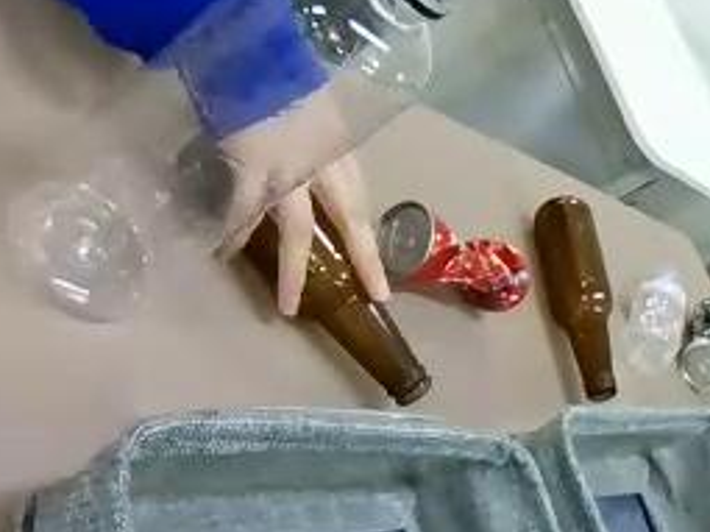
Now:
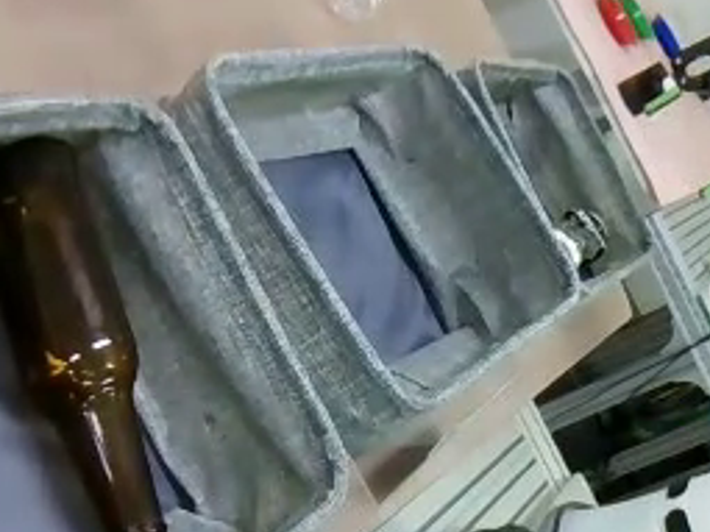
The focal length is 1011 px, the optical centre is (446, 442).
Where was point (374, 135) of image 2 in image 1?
[660, 483]
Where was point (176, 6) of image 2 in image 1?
[511, 347]
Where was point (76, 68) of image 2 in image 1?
[430, 390]
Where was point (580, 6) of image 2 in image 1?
out of view
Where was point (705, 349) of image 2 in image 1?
out of view
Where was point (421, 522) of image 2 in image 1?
out of view
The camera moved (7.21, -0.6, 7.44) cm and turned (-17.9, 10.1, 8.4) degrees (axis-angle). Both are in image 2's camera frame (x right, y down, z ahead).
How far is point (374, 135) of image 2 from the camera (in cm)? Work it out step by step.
In image 1: (660, 483)
Lens distortion: too large to triangulate
Depth by eye: about 74.7 cm
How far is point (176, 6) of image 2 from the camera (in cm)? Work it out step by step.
In image 1: (511, 347)
Lens distortion: too large to triangulate
Depth by eye: about 63.3 cm
